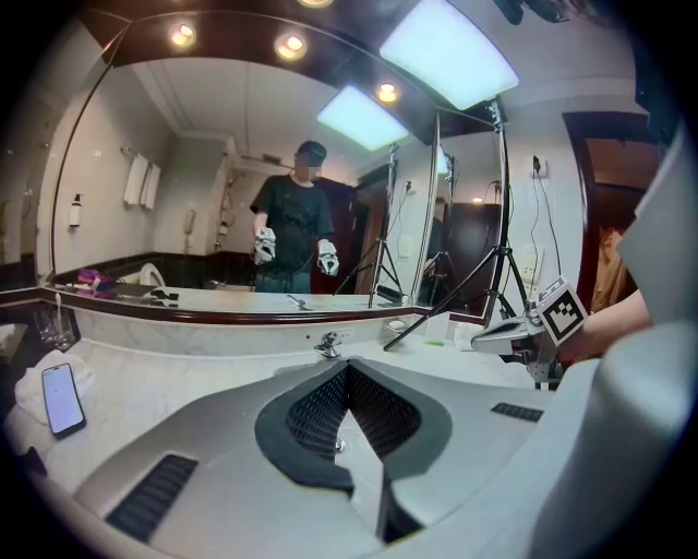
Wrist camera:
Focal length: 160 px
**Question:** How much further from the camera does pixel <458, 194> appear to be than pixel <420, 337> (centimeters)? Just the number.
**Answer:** 13.0

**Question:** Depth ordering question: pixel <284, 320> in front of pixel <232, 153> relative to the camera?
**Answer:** Yes.

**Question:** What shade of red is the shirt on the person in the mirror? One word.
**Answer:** Black

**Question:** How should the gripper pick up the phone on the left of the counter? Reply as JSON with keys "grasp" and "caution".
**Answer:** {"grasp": "hold it by its two long edges", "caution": "use light force and don't press on the screen"}

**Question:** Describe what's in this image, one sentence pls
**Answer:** A wrist-level view of a bathroom counter with a phone on a white cloth, a faucet, a bright light panel on a stand, and a large mirror reflecting a person in dark clothes holding a device in each hand.

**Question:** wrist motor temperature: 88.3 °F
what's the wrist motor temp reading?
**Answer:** 88.3 °F

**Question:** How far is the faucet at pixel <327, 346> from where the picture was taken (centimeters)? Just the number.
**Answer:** 37.2

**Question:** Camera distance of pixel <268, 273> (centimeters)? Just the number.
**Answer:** 99.5

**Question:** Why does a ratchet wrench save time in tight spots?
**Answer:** It lets you swing the handle back without lifting the socket off the fastener.

